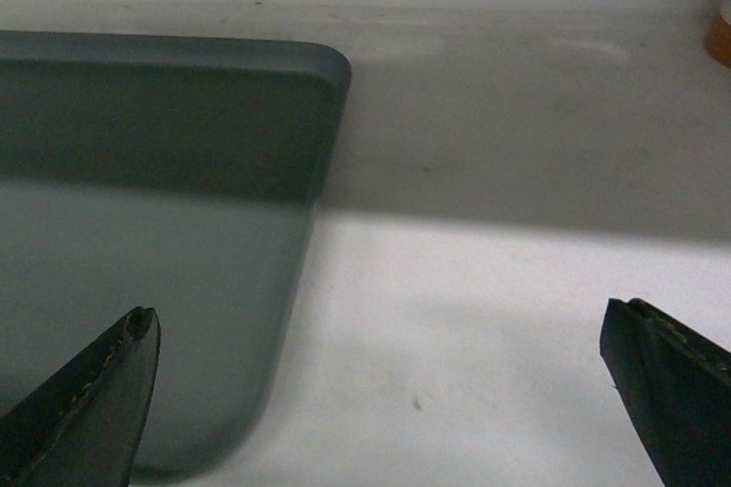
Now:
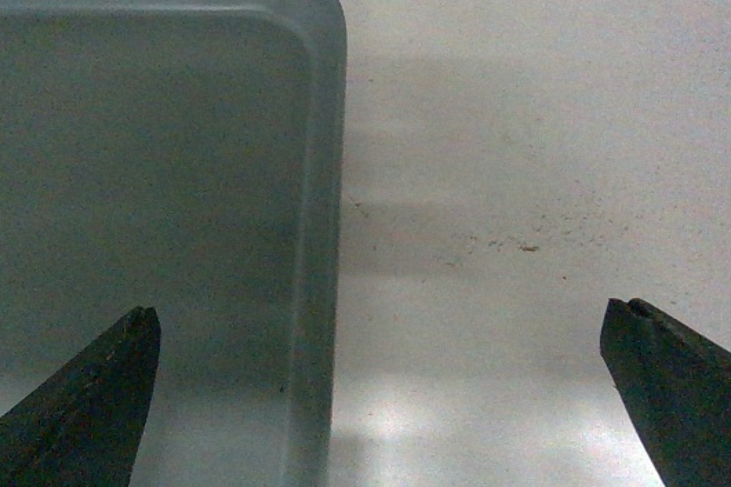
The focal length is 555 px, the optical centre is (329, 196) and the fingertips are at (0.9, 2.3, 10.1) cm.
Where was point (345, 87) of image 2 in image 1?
[345, 102]
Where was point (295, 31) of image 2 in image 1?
[328, 80]
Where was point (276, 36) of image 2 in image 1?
[322, 81]
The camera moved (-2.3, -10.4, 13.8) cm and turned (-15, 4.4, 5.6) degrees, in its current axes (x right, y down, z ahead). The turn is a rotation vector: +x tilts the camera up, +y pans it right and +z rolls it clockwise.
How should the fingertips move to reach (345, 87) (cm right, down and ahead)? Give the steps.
Same point in image 1: (345, 102)
Lens distortion: small
With the camera's turn undone = (345, 102) rotated by (15, -4.4, -5.6) degrees = (284, -57)
Shift in y = -57 - 87 = -144 px
Pixels from centre = -57 - 196 = -253 px
Depth = (focal length · move down - pixels from centre · move ahead) / shift = (555 · (-10.4) - (-253) · 13.8) / (-144) = (-5772 - (-3491.4)) / (-144) = -2280.6 / (-144) = 15.8 cm
Right of the camera = (x - centre x) · depth / focal length = (345 - 329) · 15.8 / 555 = 0.5 cm
Down from the camera = (y - centre y) · depth / focal length = (87 - 196) · 15.8 / 555 = -3.1 cm
Offset = (right, down, depth) - fingertips = (0.5, -3.1, 15.8) - (0.9, 2.3, 10.1) = (-0.4, -5.4, 5.7) cm
Between the fingers? no
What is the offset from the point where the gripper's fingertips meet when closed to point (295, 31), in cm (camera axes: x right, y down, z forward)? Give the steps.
Same point in image 1: (328, 80)
Lens distortion: small
With the camera's turn undone = (328, 80) rotated by (15, -4.4, -5.6) degrees = (263, -82)
Shift in y = -82 - 31 = -113 px
Pixels from centre = -82 - 196 = -278 px
Depth = (focal length · move down - pixels from centre · move ahead) / shift = (555 · (-10.4) - (-278) · 13.8) / (-113) = (-5772 - (-3836.4)) / (-113) = -1935.6 / (-113) = 17.1 cm
Right of the camera = (x - centre x) · depth / focal length = (295 - 329) · 17.1 / 555 = -1.0 cm
Down from the camera = (y - centre y) · depth / focal length = (31 - 196) · 17.1 / 555 = -5.1 cm
Offset = (right, down, depth) - fingertips = (-1.0, -5.1, 17.1) - (0.9, 2.3, 10.1) = (-1.9, -7.4, 7.0) cm
Between the fingers? no
